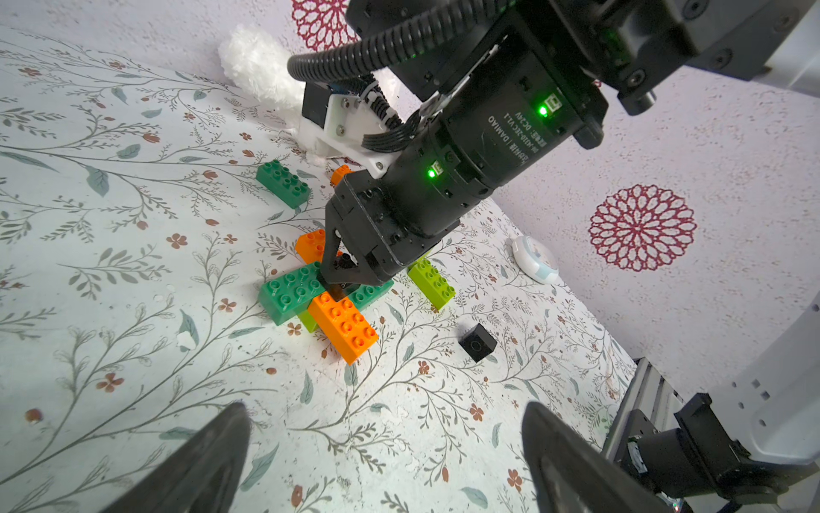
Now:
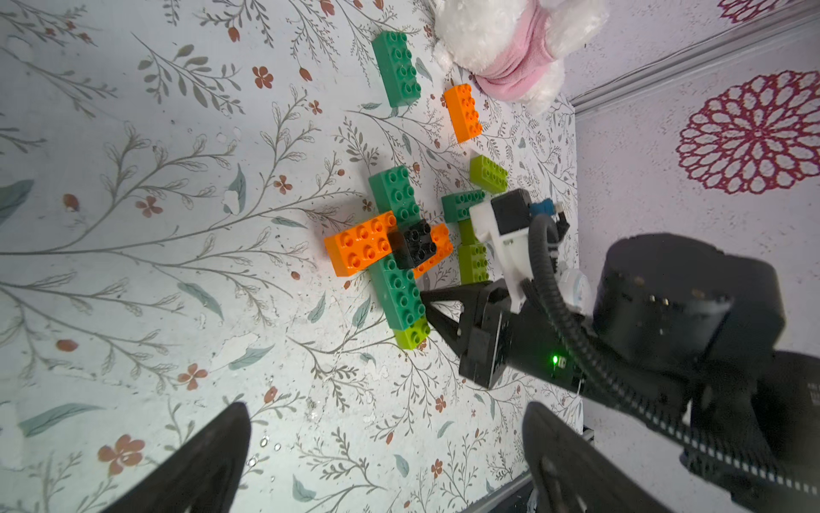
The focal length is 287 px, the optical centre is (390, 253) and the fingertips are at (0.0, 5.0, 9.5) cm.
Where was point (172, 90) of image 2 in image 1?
[103, 285]
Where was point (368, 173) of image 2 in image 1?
[297, 260]
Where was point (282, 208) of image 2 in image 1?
[234, 323]
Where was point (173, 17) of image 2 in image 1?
[88, 238]
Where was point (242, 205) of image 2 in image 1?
[196, 339]
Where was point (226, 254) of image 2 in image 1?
[197, 386]
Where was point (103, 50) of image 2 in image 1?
[35, 286]
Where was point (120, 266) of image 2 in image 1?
[97, 448]
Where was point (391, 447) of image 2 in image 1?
[453, 483]
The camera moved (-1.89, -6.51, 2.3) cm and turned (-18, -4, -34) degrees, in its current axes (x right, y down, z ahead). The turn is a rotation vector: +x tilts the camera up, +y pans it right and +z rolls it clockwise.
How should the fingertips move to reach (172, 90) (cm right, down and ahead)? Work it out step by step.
In image 1: (103, 285)
Lens distortion: small, but non-square pixels can throw off triangulation
Depth by eye: about 18.9 cm
Right of the camera: about -14.3 cm
Down from the camera: about -10.1 cm
From the fingertips = (right, down, depth) - fingertips = (-14.3, -10.1, 18.9) - (0.0, 5.0, 9.5) = (-14.3, -15.1, 9.4) cm
Between the fingers? no
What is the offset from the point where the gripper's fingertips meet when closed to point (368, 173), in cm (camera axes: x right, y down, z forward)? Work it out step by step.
In image 1: (297, 260)
Lens distortion: small, but non-square pixels can throw off triangulation
Depth by eye: about 28.6 cm
Right of the camera: about -2.2 cm
Down from the camera: about -7.5 cm
From the fingertips = (right, down, depth) - fingertips = (-2.2, -7.5, 28.6) - (0.0, 5.0, 9.5) = (-2.2, -12.5, 19.1) cm
Between the fingers? no
